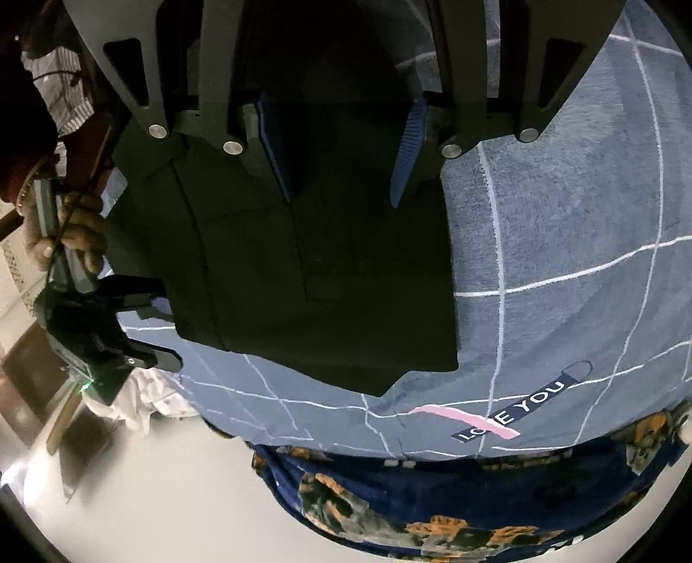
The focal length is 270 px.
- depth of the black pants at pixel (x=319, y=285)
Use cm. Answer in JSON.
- {"answer_cm": 15.1}
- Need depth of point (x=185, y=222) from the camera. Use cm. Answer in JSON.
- {"answer_cm": 15.3}
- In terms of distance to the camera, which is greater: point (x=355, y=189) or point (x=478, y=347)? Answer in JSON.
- {"answer": "point (x=478, y=347)"}
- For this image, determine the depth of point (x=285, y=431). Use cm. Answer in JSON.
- {"answer_cm": 37.3}
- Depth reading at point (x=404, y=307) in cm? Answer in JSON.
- {"answer_cm": 14.8}
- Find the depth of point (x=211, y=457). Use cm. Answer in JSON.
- {"answer_cm": 64.1}
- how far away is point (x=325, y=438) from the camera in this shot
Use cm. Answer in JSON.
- {"answer_cm": 33.6}
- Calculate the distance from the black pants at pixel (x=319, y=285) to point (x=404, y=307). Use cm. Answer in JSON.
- {"answer_cm": 5.0}
